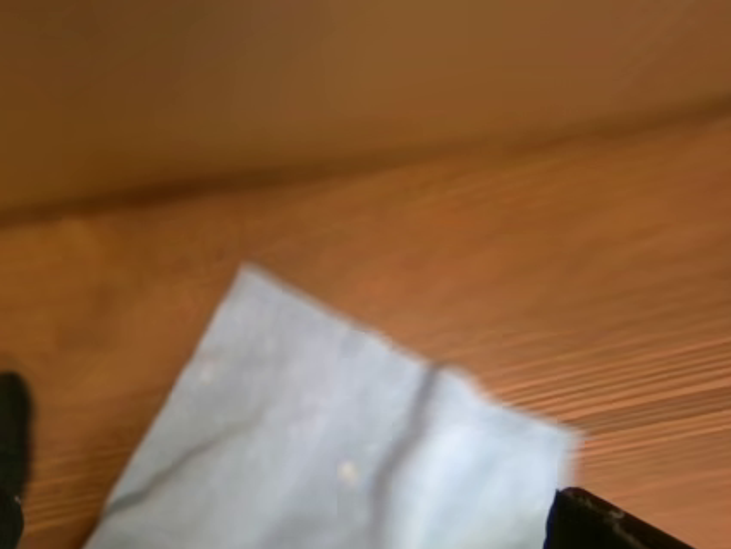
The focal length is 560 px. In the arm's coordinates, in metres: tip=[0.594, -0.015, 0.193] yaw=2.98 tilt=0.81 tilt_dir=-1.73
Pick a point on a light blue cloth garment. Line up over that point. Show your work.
Light blue cloth garment: pixel (334, 493)
Going straight down, the gripper lands at: (280, 513)
Error right in the image ≈ 0.027 m
Error up in the image ≈ 0.010 m
Image right, in the arm's axes = (cos(yaw), sin(yaw)) = (cos(2.98), sin(2.98)) = (-0.987, 0.161)
Image up, in the arm's axes = (-sin(yaw), cos(yaw)) = (-0.161, -0.987)
Move = error right × image right + error up × image up = 0.027 × (-0.987, 0.161) + 0.010 × (-0.161, -0.987) = (-0.028, -0.006) m
New position = tip + move = (0.594, -0.015) + (-0.028, -0.006) = (0.566, -0.021) m
Distance to move = √((-0.028)² + (-0.006)²) = 0.029 m
Lined up already (within 0.02 m)? 0.029 ≥ 0.02, so no
